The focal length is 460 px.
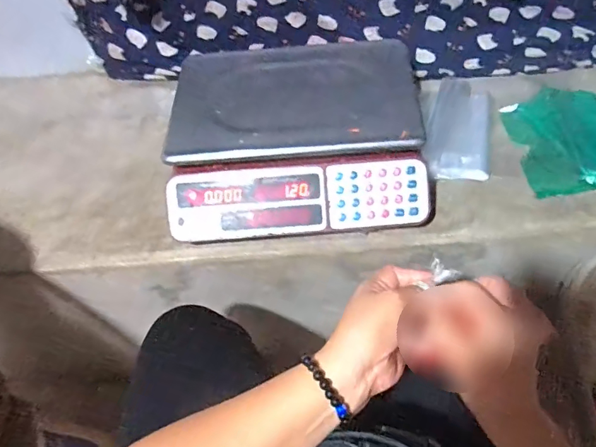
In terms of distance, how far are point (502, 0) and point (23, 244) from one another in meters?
0.845

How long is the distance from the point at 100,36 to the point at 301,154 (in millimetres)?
465

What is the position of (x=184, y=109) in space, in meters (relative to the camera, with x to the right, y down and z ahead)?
(-0.162, -0.165, 0.677)

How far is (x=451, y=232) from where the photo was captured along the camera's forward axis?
0.617 metres

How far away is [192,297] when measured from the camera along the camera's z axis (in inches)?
30.01

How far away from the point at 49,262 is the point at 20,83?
0.460 metres

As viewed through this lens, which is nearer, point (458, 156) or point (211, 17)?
point (458, 156)

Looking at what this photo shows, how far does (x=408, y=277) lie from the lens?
0.397 meters

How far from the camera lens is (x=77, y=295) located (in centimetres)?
73.9

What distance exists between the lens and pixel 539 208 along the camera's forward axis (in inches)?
24.02

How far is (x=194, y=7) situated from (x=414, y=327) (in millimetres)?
655

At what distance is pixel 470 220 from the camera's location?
622 mm

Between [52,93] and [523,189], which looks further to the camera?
[52,93]

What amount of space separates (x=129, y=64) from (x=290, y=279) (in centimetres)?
49.2

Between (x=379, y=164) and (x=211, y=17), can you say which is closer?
(x=379, y=164)

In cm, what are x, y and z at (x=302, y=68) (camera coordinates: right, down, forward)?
(0.9, -25.1, 73.9)

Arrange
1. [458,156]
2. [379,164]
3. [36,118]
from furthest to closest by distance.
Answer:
1. [36,118]
2. [458,156]
3. [379,164]

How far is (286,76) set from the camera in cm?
73.6

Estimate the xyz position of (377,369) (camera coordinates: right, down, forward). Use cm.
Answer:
(5.9, 10.7, 33.1)

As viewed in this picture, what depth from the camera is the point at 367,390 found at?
329 millimetres

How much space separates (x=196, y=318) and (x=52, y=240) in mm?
250

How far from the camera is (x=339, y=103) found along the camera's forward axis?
743 mm

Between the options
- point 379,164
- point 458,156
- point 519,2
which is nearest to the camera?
point 379,164
